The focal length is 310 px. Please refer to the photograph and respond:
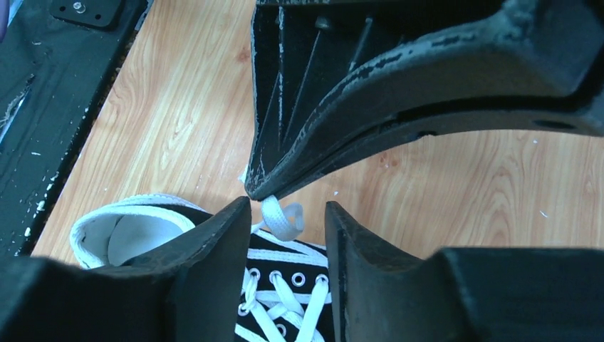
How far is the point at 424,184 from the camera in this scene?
0.264 m

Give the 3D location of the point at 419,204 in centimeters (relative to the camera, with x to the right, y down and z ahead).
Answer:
(10.3, 3.0, 26.0)

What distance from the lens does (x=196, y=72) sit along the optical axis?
29.8cm

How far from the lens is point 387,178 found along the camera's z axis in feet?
0.874

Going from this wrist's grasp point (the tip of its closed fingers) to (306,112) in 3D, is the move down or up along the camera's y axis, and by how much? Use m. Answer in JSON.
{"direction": "up", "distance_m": 0.037}

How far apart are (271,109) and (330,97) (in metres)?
0.050

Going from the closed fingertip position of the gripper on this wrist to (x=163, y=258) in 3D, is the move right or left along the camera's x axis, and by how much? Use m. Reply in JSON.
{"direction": "left", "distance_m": 0.030}

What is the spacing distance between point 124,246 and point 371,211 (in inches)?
7.62

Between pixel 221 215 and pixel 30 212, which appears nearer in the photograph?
pixel 221 215

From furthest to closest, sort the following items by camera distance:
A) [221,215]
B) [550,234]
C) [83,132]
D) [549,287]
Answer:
[83,132] > [550,234] > [221,215] > [549,287]

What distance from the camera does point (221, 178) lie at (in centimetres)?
27.1

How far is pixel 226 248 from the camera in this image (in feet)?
0.318

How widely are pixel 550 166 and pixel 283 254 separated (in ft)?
0.805

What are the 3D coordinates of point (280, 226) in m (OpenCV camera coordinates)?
(-0.007, 0.024, 0.127)

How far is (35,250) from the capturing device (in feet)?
0.855

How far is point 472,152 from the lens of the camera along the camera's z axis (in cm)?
27.0

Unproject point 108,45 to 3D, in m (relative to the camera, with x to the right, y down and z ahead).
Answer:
(-0.194, -0.125, 0.308)

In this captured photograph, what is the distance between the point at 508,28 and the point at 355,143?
5.8cm

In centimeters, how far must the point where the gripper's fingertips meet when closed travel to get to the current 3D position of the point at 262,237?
6.0

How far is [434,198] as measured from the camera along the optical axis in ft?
0.856

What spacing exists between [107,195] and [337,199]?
0.671 feet

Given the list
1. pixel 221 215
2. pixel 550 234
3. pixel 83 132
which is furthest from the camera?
pixel 83 132

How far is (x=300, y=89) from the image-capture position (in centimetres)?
10.2

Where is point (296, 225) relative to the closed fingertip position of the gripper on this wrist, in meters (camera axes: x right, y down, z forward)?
(0.005, 0.006, -0.017)

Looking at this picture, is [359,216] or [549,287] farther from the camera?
[359,216]

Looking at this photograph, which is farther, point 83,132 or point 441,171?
point 83,132

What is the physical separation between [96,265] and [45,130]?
0.625 feet
